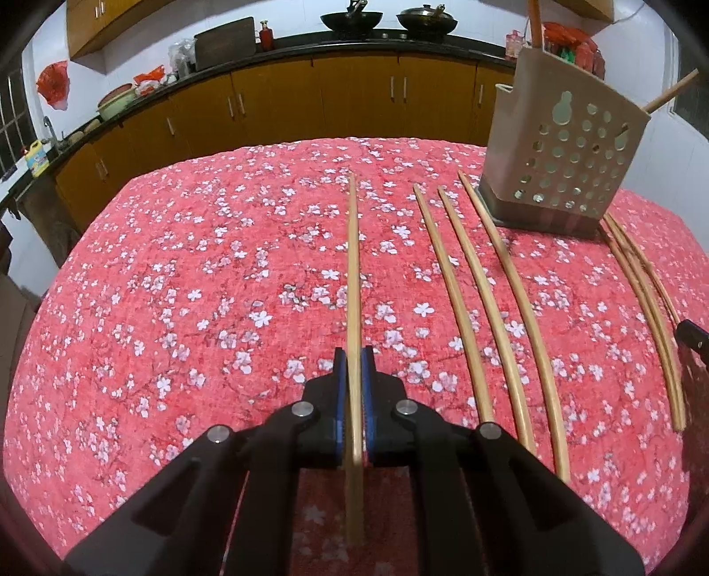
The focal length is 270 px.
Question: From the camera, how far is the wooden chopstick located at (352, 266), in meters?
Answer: 0.167

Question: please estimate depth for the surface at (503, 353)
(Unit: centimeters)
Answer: 12.6

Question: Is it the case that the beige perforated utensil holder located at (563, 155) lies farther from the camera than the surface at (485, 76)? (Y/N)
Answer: N

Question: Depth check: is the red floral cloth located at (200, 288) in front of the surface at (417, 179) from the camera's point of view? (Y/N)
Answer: Y

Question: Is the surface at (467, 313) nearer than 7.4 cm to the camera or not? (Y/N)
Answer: N

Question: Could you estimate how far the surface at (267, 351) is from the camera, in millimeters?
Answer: 136

